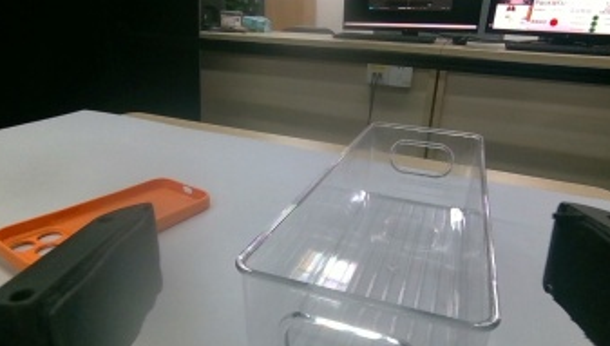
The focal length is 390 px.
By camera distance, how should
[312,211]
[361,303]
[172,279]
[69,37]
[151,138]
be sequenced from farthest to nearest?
[69,37] → [151,138] → [172,279] → [312,211] → [361,303]

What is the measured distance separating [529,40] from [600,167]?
1.892 feet

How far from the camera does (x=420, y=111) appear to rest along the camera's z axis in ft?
4.970

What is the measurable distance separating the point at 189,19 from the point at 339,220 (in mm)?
1287

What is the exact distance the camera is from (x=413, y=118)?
1.533m

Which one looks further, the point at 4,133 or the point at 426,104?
the point at 426,104

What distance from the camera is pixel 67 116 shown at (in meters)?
0.645

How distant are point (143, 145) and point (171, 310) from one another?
33.6 centimetres

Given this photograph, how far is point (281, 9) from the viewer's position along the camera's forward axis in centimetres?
285.7

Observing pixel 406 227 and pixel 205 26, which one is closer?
pixel 406 227

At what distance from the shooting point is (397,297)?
0.247m

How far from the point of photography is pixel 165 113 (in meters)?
1.540

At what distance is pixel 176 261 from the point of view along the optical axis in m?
0.282

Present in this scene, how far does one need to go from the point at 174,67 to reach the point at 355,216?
1293 millimetres

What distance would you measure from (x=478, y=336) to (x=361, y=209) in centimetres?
23.7

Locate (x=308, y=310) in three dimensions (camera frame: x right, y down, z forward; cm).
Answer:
(0.2, 5.2, 14.7)

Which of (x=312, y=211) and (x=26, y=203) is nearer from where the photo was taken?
(x=312, y=211)

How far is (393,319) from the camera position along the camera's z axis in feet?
0.440

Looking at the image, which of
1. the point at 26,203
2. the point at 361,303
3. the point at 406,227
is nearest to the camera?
the point at 361,303

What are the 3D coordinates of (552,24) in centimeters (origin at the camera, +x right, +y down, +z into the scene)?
(95.7, -57.2, 150.0)

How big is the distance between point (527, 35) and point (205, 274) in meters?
1.718

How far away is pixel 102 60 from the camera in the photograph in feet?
4.882

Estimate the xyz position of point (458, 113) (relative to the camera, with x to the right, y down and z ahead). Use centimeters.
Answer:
(58.0, -22.4, 147.2)
